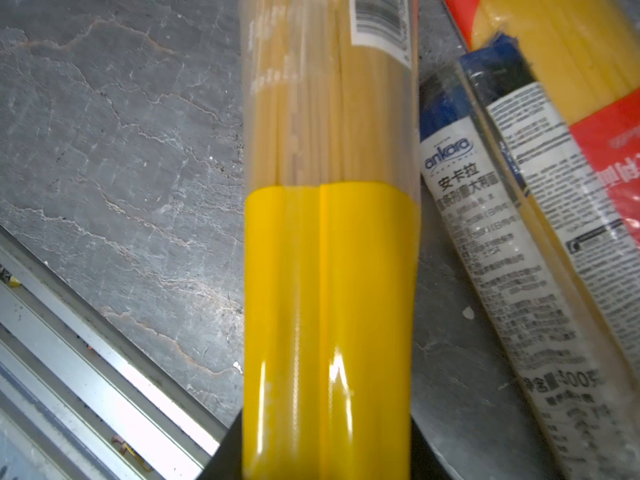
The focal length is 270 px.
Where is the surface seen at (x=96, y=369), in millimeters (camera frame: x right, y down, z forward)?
(-161, 87, 198)

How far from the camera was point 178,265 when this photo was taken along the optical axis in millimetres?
200

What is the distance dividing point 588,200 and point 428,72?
127 mm

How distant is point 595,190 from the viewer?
142 millimetres

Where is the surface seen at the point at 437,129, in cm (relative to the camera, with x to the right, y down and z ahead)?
(7.1, -6.3, 16.1)

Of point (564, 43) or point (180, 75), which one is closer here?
point (564, 43)

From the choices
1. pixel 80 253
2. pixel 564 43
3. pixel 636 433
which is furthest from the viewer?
pixel 80 253

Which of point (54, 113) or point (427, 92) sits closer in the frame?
point (427, 92)

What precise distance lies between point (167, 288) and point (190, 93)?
142mm

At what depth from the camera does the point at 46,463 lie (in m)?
0.192

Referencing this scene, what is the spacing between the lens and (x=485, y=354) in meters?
0.171

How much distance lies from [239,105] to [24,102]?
0.609 ft

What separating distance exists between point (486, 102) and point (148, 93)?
9.63 inches

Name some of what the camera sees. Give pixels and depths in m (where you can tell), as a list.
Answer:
- black-and-white printed packet (542, 270): 0.140 m
- slate floor (105, 166): 0.215 m
- yellow-and-clear packet (330, 270)

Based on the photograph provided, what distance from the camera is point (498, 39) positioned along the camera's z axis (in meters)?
0.168

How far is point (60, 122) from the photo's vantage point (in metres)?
0.224

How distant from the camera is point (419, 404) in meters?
0.172

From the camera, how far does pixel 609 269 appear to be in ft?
0.454
